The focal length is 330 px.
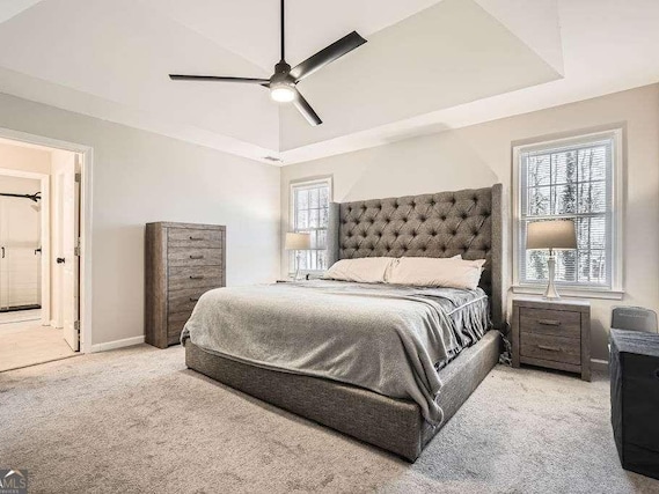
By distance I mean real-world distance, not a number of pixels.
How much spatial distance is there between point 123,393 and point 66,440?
57cm

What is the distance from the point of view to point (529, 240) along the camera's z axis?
281 centimetres

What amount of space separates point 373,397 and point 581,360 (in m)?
1.92

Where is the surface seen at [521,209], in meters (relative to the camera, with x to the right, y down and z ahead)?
(1.82, -0.35, 3.21)

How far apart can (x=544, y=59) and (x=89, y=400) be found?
3972mm

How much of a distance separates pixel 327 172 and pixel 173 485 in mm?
3871

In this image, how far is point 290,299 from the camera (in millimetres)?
2172

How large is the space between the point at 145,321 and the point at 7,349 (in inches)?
50.1

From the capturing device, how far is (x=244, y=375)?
88.7 inches

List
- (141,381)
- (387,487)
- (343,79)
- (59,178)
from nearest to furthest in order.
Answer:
(387,487) < (141,381) < (343,79) < (59,178)

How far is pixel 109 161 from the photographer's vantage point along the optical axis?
3.38m

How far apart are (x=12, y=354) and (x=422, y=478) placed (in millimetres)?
3850

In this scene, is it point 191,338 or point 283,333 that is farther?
point 191,338

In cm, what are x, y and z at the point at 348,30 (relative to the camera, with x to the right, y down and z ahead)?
(15, -181, 280)

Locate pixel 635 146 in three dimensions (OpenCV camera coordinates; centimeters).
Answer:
(243, -80, 270)

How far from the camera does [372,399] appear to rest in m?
1.65

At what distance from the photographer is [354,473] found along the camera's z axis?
148cm

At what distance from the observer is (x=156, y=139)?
3758 millimetres

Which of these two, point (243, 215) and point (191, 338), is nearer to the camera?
point (191, 338)

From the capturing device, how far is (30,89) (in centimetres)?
267

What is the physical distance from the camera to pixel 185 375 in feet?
8.64

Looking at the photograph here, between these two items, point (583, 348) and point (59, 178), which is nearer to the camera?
point (583, 348)

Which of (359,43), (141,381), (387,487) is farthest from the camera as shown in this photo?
(141,381)
